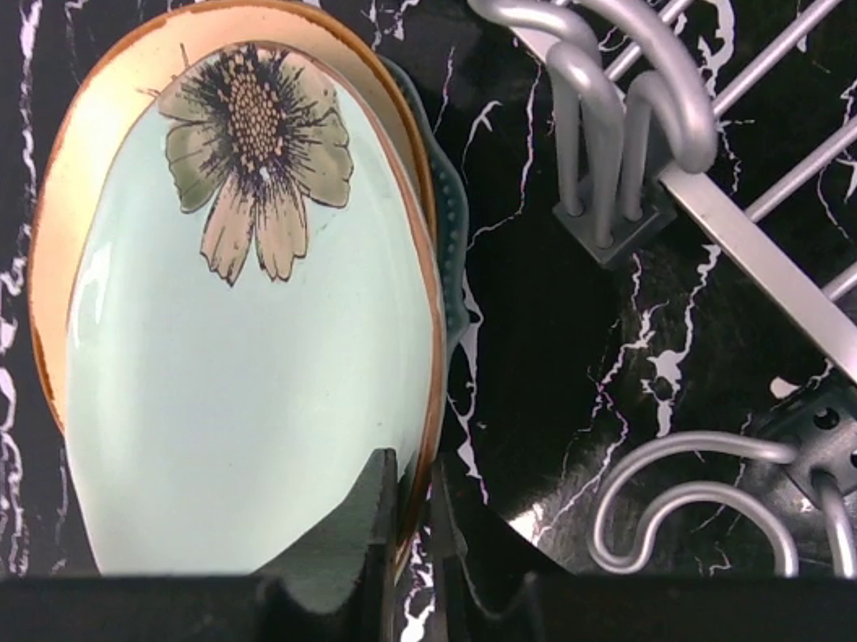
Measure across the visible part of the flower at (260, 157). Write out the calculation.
Actual size ≈ 6.9 cm
Edge pixels: (230, 47), (291, 270)
Size in pixels = √((291 − 230)² + (270 − 47)²) = 231 px
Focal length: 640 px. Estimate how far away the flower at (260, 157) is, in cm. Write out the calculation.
Distance = focal length × actual size ÷ size in pixels = 640 × 6.9 ÷ 231 = 19.1 cm
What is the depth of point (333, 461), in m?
0.17
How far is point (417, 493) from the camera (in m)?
0.14
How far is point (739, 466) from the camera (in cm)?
18.3
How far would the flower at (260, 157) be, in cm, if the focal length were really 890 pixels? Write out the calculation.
Distance = focal length × actual size ÷ size in pixels = 890 × 6.9 ÷ 231 = 26.6 cm
